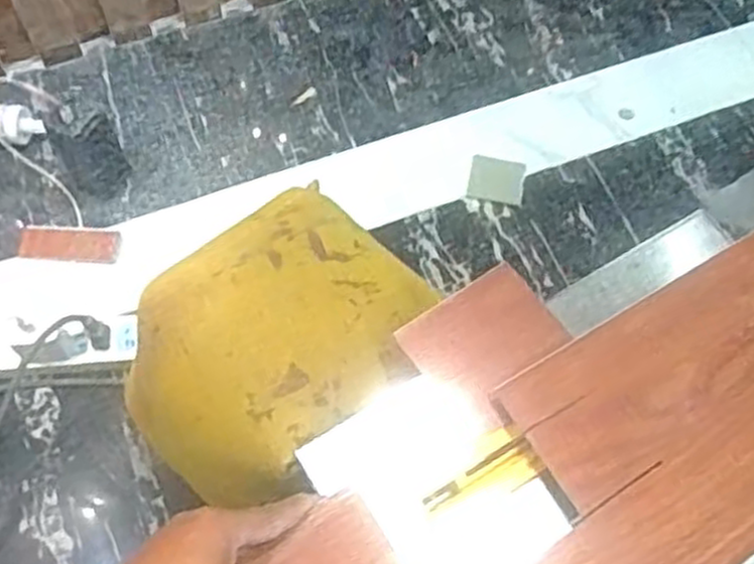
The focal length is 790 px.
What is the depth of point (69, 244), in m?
0.93
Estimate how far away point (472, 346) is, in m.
0.59
